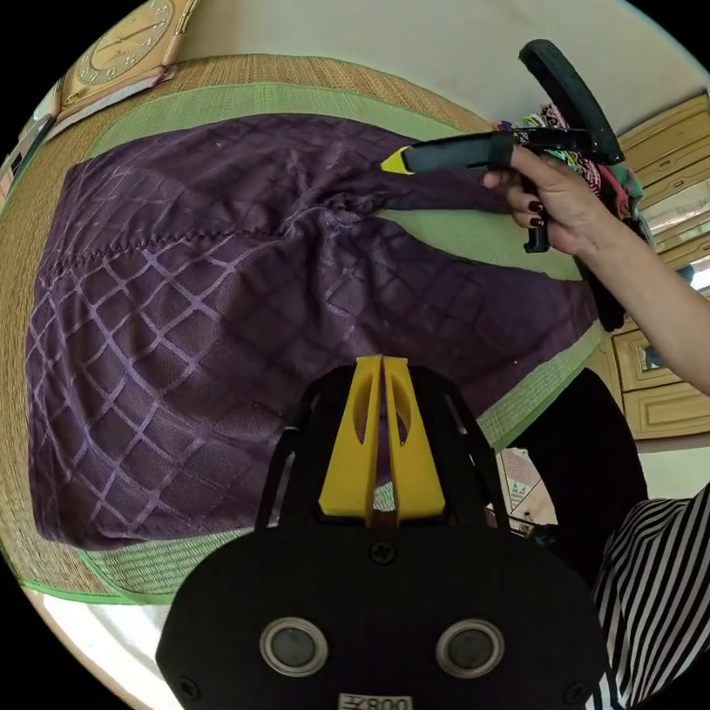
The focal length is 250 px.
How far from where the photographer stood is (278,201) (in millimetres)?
231

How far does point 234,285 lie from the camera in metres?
0.183

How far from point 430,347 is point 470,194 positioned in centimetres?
34.5

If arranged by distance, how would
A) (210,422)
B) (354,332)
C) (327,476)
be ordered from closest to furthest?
(327,476), (210,422), (354,332)

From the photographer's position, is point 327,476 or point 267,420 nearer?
point 327,476

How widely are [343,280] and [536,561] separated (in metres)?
0.234

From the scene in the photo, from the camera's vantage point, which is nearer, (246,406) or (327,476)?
(327,476)

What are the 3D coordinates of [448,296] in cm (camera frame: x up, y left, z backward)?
(7.0, -10.8, -26.9)

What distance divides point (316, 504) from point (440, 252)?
31.9cm

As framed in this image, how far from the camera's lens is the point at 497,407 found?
0.868ft

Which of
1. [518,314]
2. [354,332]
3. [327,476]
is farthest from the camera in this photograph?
[518,314]

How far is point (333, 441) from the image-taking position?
0.079 metres

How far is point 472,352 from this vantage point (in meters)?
0.259

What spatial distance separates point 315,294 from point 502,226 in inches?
16.88

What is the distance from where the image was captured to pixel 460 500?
0.057 meters

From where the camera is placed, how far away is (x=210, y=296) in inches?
6.88

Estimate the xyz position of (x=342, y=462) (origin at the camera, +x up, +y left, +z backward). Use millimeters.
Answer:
(-33, 4, -72)

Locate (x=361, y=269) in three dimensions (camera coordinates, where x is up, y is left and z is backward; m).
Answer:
(0.084, -0.005, -0.234)

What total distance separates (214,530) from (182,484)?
42 mm

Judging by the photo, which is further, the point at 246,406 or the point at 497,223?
the point at 497,223

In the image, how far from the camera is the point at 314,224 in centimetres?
22.2

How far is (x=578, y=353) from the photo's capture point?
399 mm

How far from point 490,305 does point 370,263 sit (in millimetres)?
176
